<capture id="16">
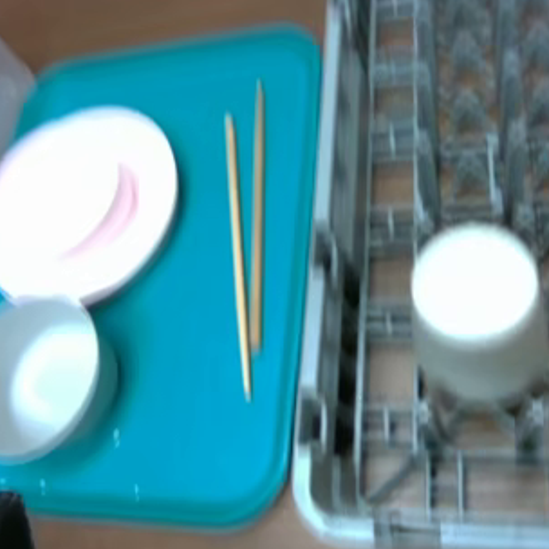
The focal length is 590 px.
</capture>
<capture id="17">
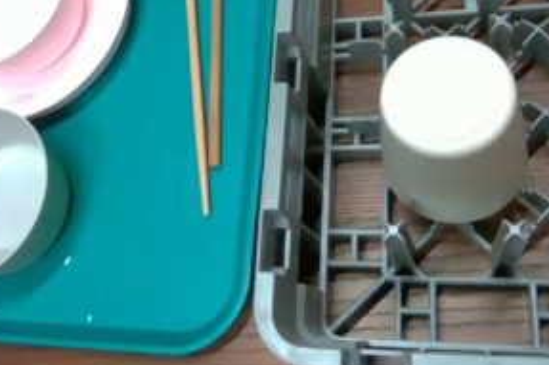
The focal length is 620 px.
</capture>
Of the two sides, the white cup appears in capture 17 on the right.
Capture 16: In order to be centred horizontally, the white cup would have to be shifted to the left.
